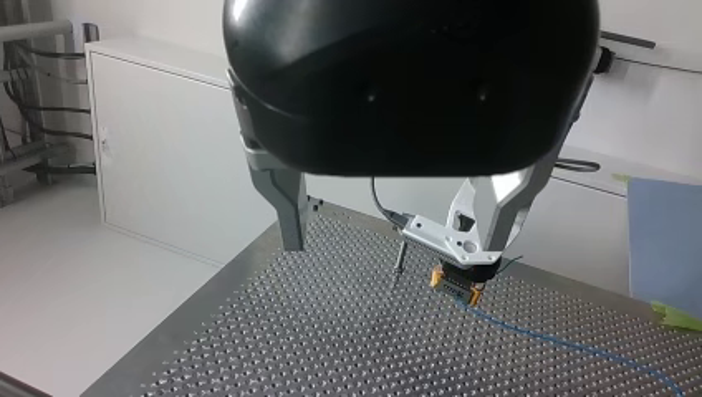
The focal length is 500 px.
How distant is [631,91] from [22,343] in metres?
1.897

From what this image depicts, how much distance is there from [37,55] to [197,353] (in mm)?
1850

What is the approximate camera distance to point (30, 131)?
2.086 m

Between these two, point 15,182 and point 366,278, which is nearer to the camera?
point 366,278

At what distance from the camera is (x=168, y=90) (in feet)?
5.391

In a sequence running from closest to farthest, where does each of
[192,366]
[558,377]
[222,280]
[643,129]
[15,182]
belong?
[192,366] < [558,377] < [222,280] < [643,129] < [15,182]

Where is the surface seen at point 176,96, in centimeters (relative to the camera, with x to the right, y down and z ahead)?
(-58.7, -38.3, 164.2)

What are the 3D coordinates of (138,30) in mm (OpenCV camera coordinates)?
(-780, -657, 1805)

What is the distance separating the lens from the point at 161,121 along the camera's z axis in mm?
1706

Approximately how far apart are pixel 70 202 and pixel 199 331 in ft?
5.949

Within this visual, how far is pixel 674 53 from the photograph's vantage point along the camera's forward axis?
4.373 ft

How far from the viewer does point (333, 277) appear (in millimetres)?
829

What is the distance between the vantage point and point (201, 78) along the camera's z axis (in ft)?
5.208

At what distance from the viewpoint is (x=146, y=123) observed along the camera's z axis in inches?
68.05

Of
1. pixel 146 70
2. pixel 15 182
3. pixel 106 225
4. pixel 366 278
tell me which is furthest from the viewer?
pixel 15 182

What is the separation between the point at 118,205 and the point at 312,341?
60.10 inches

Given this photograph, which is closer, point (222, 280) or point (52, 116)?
point (222, 280)

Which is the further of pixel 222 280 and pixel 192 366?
pixel 222 280

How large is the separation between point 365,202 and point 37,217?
4.579 ft

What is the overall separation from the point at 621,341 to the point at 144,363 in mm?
708

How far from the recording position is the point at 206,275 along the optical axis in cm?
188.7

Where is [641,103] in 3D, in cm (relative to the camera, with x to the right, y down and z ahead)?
(79.4, -30.9, 140.7)

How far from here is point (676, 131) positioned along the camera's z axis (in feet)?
4.628
